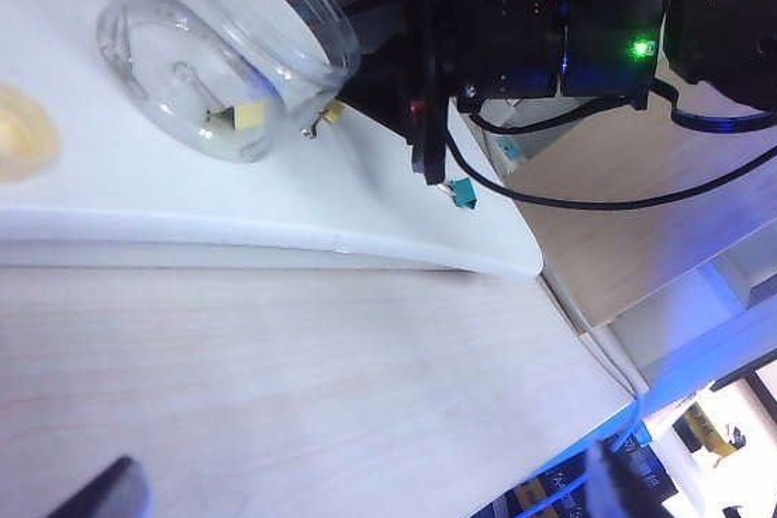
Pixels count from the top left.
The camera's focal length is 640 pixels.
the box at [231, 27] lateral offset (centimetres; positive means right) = -7
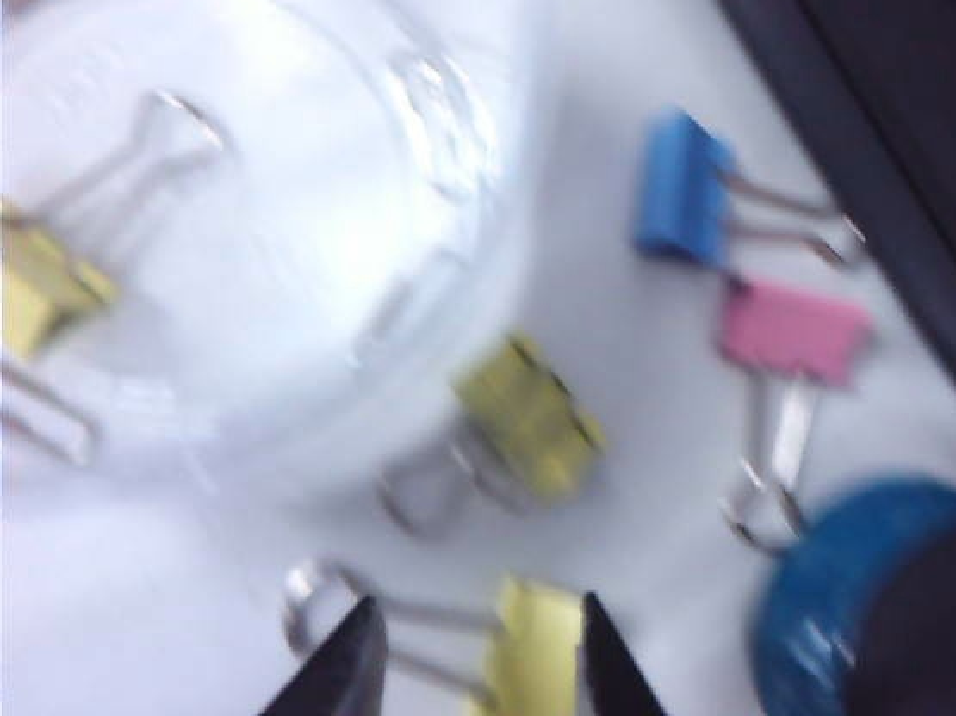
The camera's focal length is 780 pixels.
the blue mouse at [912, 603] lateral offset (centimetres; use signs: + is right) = 6
